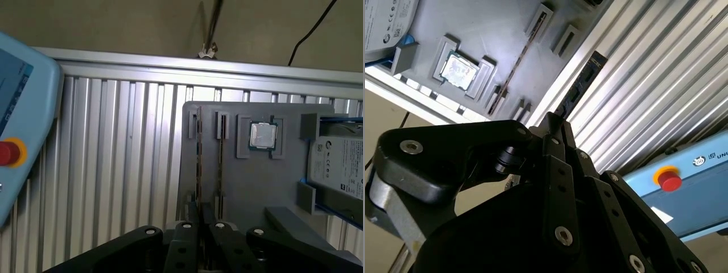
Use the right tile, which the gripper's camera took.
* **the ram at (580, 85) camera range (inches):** 5.6
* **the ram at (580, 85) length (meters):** 0.046
